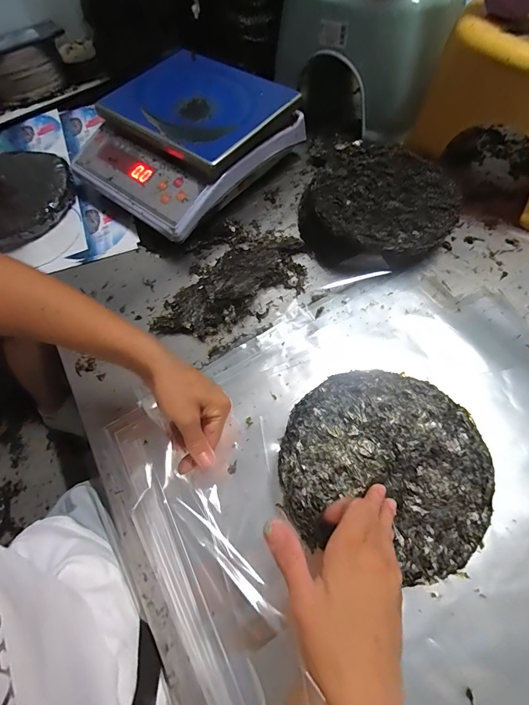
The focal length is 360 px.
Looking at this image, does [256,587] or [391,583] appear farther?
[256,587]

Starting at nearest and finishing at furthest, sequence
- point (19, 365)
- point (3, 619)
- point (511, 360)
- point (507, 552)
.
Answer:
point (3, 619) < point (507, 552) < point (511, 360) < point (19, 365)

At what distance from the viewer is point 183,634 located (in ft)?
1.132

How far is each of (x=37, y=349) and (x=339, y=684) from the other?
2.581 ft

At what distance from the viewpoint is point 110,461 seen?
0.426 m

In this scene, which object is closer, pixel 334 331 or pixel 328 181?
pixel 334 331

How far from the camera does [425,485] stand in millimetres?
359

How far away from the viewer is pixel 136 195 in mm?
553

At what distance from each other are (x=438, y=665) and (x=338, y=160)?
0.627 m

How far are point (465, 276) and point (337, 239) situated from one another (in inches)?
7.59

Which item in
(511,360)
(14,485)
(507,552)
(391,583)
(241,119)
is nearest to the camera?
(391,583)

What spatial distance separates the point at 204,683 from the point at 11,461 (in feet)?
3.286

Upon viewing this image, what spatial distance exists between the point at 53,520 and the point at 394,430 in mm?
422

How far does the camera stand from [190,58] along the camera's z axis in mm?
607

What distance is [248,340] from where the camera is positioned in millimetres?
483

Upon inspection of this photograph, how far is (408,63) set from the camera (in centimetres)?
55.6

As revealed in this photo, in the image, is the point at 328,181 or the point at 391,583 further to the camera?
the point at 328,181

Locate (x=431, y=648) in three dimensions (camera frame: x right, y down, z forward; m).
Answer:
(0.149, 0.265, 0.321)

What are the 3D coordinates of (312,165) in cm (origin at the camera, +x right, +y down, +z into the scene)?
(8.5, -33.5, 63.5)

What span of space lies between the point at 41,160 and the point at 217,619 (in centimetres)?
75.1

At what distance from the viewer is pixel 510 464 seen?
38.7 cm

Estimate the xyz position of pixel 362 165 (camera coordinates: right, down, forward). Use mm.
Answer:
(149, -286, 543)

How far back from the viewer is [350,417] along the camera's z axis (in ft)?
1.280
